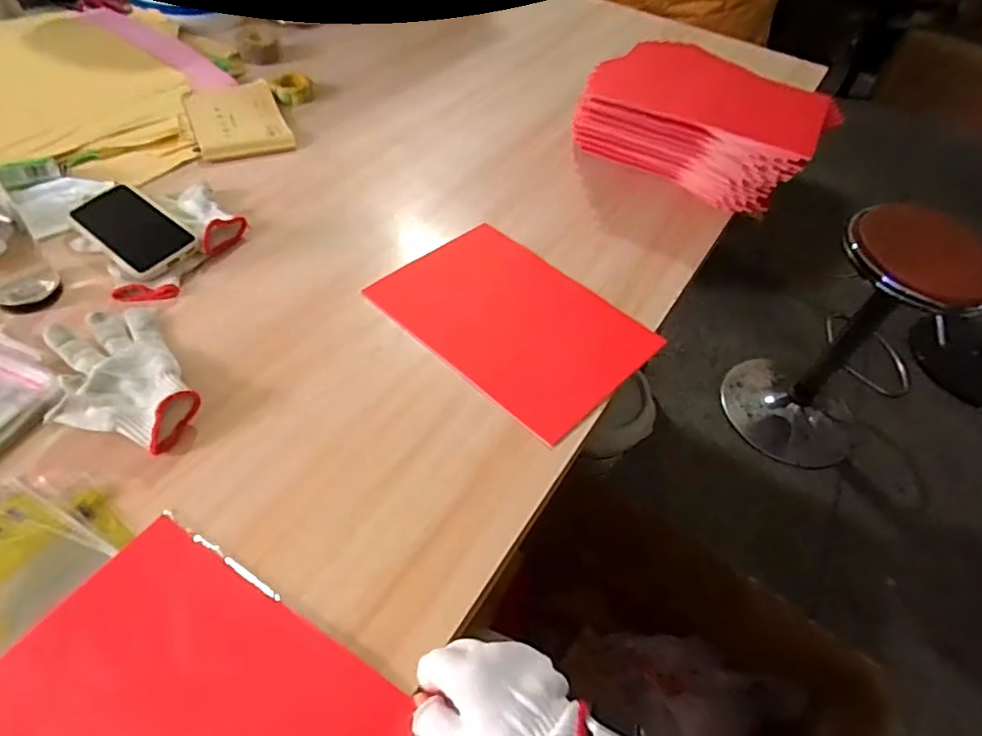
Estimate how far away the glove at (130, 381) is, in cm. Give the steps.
Edges: (49, 412), (197, 411)
Actual size parallel to the image plane: about 14.1 cm
Apparent size = sqrt((197 - 49)^2 + (412 - 411)^2) = 148 px
Focal length: about 590 px
Depth = focal length * actual size / apparent size = 590 * 14.1 / 148 = 56.2 cm
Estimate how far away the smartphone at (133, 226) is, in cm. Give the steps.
Edges: (95, 195), (172, 265)
Actual size parallel to the image plane: about 12.4 cm
Apparent size = sqrt((172 - 95)^2 + (265 - 195)^2) = 104 px
Depth = focal length * actual size / apparent size = 590 * 12.4 / 104 = 70.3 cm
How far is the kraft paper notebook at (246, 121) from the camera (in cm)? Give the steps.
Edges: (191, 131), (283, 115)
Actual size parallel to the image plane: about 14.4 cm
Apparent size = sqrt((283 - 191)^2 + (131 - 115)^2) = 93 px
Depth = focal length * actual size / apparent size = 590 * 14.4 / 93 = 91.4 cm
